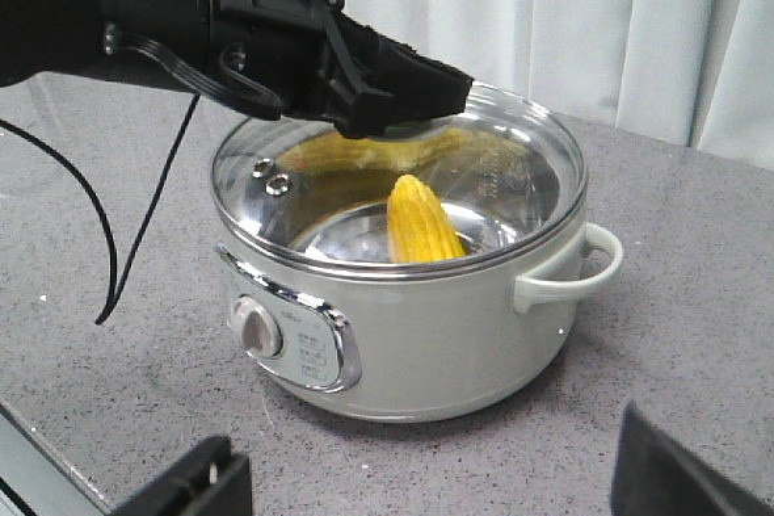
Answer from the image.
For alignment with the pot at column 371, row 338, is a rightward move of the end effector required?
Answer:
no
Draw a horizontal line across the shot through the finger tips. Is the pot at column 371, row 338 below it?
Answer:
no
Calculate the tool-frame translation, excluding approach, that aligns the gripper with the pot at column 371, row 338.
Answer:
2.9 cm to the left; 7.2 cm down
